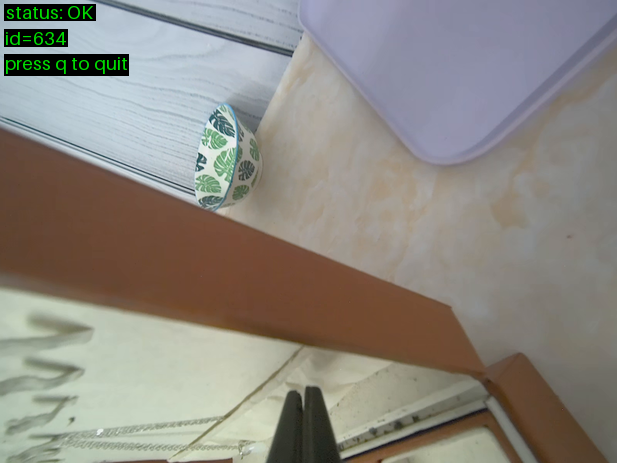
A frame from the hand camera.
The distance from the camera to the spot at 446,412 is 0.098 meters.
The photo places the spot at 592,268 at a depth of 0.119 meters.
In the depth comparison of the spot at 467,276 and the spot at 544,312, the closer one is the spot at 544,312.
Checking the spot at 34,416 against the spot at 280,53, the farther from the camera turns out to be the spot at 280,53.
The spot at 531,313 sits 0.131 meters from the camera.
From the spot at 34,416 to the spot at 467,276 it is 0.205 meters.
